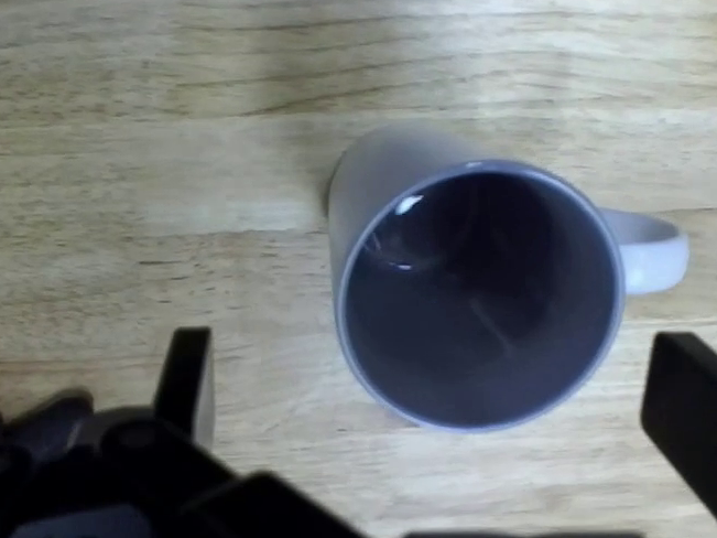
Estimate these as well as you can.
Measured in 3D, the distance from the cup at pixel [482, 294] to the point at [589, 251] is 0.073 meters.
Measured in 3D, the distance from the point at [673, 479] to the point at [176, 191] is 0.282 meters.
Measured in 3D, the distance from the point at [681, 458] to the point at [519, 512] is 0.279 meters.
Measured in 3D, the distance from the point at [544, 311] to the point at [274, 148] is 0.135 meters.
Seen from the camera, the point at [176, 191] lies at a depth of 0.346 meters.
